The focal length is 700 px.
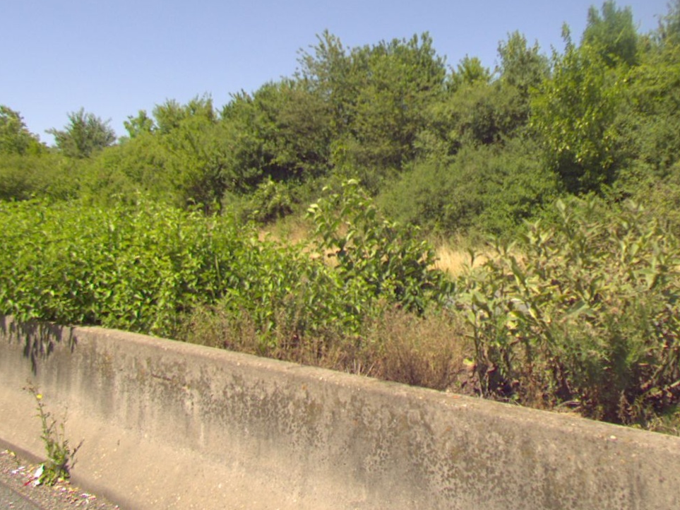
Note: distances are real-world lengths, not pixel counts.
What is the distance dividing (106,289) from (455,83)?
111 feet

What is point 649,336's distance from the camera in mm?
11296

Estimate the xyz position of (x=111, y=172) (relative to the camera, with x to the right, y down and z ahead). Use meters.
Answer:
(-17.33, -6.10, 53.51)

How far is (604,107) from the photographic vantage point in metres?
25.6

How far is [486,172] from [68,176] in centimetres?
4031

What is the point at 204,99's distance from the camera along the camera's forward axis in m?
57.6

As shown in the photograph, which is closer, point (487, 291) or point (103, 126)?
point (487, 291)

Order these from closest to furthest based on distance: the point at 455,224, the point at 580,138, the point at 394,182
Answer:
the point at 580,138 → the point at 455,224 → the point at 394,182

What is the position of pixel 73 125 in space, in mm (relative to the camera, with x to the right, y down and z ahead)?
(-25566, -12121, 67772)

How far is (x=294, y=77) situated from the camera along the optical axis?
3907 centimetres

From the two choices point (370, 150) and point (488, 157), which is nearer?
point (488, 157)

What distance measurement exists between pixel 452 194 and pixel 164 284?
82.9 ft

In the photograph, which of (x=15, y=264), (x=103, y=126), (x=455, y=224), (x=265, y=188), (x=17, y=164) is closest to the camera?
(x=15, y=264)

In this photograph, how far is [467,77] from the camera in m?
40.8

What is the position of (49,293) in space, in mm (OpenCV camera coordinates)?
(-1859, 234, 4598)

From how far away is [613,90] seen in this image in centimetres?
2490

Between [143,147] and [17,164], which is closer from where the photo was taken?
[143,147]

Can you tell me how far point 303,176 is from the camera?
39.6 m

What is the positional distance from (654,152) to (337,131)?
1882cm

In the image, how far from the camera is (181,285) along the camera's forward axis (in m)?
4.52

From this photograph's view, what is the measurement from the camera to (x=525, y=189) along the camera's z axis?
89.3 ft

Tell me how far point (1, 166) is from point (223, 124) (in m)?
23.4

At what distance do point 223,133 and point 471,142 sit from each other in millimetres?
20163
